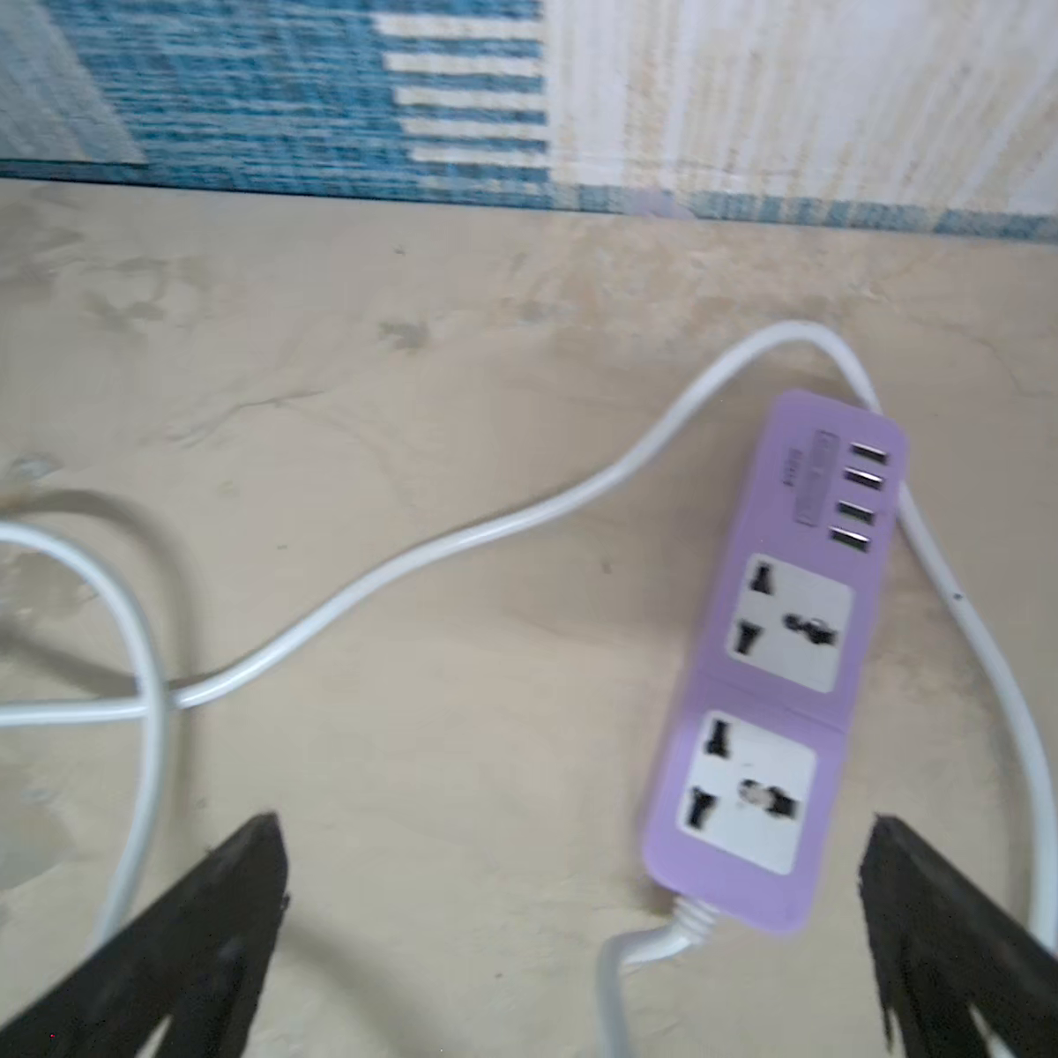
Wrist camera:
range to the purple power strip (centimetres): 17.9
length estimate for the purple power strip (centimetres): 15.9
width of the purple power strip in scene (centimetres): 5.1
